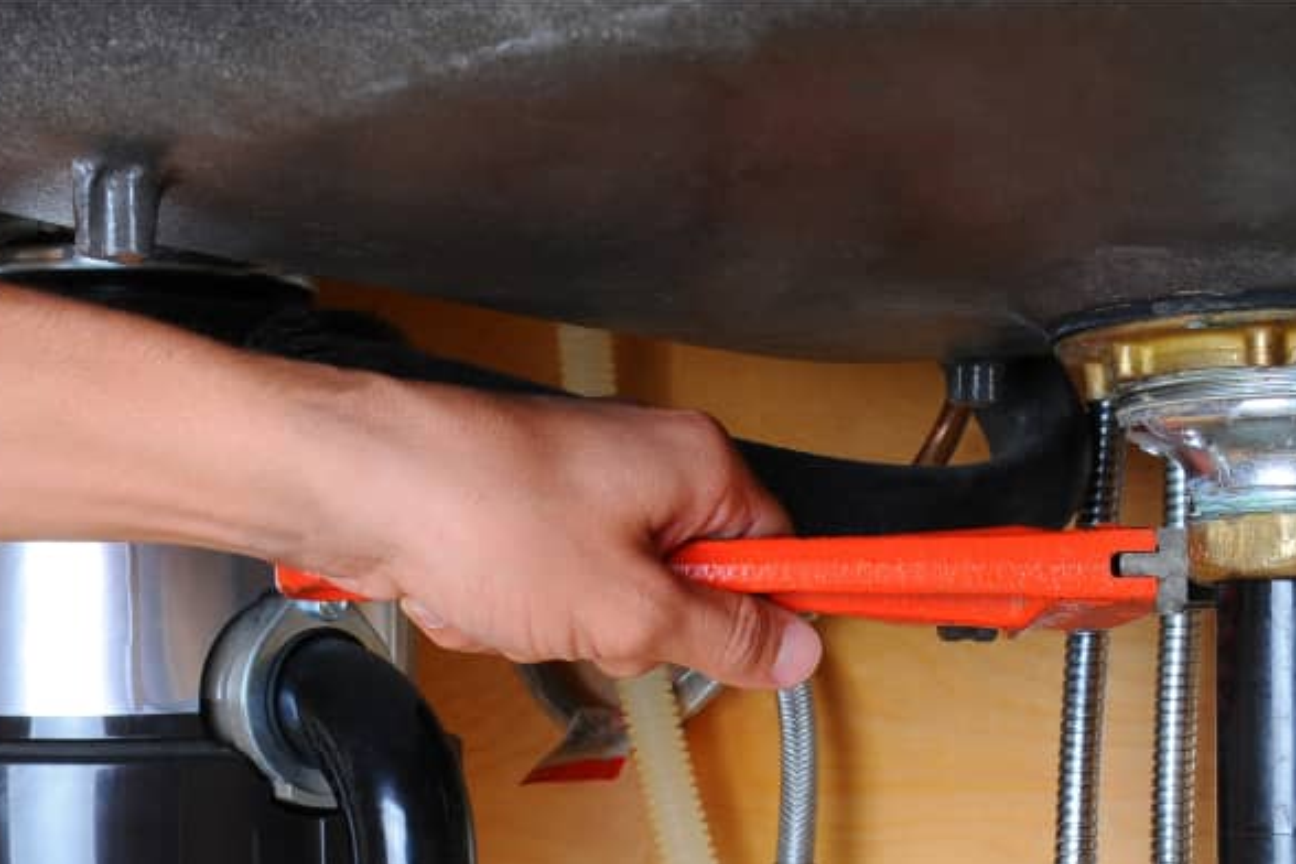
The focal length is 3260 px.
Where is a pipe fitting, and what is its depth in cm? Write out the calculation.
Pixel: (254, 686)
Edge pixels: (274, 794), (285, 596)
Apparent span = sqrt((285 - 274)^2 + (794 - 596)^2) = 198 px
Actual span: about 5.3 cm
Depth = focal length * actual span / apparent span = 3260 * 5.3 / 198 = 87.3 cm
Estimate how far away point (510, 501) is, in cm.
68.9
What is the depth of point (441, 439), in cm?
69.0
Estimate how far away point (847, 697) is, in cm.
103.2
